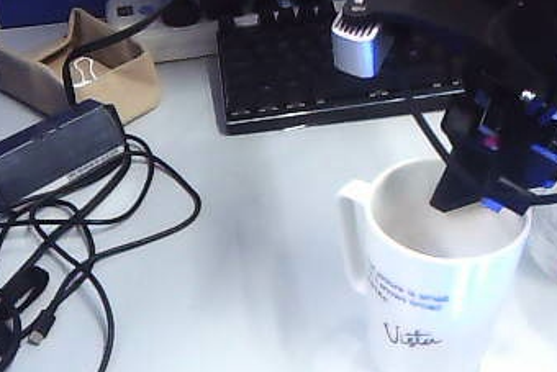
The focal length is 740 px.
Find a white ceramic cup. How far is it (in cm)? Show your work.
Position in the image: (433, 271)
Edge pixels: (343, 245), (500, 306)
Size in the image = √((500 − 343)² + (306 − 245)²) = 168 px
Physical size ≈ 8.9 cm
Depth = focal length × physical size ÷ size in the image = 740 × 8.9 ÷ 168 = 39.2 cm
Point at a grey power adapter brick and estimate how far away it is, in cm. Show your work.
Position in the image: (79, 143)
Edge pixels: (39, 123), (64, 177)
Size in the image = √((64 − 39)² + (177 − 123)²) = 60 px
Physical size ≈ 4.5 cm
Depth = focal length × physical size ÷ size in the image = 740 × 4.5 ÷ 60 = 55.5 cm
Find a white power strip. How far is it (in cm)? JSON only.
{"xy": [166, 41], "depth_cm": 72.0}
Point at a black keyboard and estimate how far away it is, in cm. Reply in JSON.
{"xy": [279, 77], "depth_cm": 65.1}
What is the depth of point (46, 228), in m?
0.578
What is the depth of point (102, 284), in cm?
53.3
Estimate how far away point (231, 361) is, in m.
0.478
